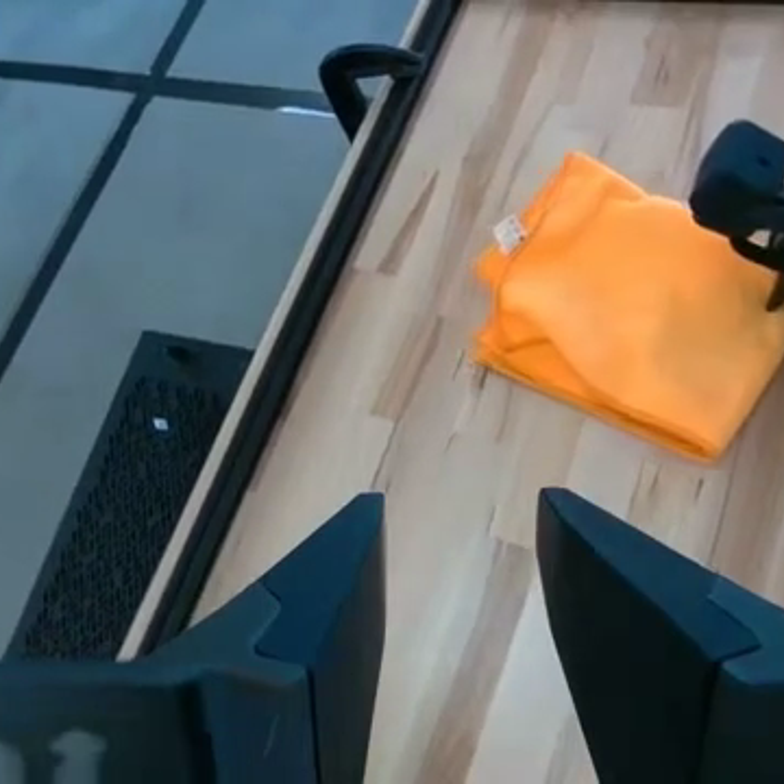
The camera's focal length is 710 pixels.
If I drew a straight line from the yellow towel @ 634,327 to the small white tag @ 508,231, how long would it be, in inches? 5.1 inches
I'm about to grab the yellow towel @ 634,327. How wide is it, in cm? 21.3 centimetres
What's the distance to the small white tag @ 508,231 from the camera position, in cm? 54.7 centimetres
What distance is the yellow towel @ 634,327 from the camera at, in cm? 48.2 centimetres
